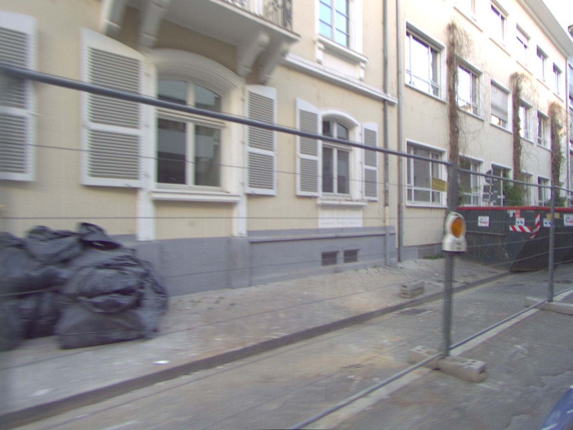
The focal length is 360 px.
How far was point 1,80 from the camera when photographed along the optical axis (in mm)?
1283

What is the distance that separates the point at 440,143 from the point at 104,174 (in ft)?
37.7

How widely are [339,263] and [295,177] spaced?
8.25 ft

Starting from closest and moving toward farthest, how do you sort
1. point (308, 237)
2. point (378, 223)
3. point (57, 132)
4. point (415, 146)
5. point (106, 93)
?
1. point (106, 93)
2. point (57, 132)
3. point (308, 237)
4. point (378, 223)
5. point (415, 146)

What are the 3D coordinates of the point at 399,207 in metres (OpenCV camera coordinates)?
(3.61, -0.24, 11.22)

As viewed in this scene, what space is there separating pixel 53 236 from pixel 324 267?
18.7 feet

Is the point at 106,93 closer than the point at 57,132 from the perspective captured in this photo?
Yes

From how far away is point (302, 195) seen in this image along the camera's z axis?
838 cm

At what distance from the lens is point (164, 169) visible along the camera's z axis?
35.2 ft

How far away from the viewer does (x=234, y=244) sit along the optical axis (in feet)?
23.2

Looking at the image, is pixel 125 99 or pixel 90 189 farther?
pixel 90 189

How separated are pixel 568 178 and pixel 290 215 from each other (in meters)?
26.5

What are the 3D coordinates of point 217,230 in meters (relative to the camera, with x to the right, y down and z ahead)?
(-1.34, 0.29, 6.95)

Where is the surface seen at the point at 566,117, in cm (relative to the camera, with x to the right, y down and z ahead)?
(1791, -598, 2213)

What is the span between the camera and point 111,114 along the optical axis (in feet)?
18.6

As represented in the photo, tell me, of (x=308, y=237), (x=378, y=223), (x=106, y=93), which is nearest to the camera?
(x=106, y=93)

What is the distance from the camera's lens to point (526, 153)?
63.2ft

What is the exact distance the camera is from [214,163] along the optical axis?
775cm

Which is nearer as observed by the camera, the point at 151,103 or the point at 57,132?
the point at 151,103

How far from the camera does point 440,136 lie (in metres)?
13.0

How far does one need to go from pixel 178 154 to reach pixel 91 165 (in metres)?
4.53

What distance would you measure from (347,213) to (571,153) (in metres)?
25.6

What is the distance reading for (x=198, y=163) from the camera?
26.6 ft
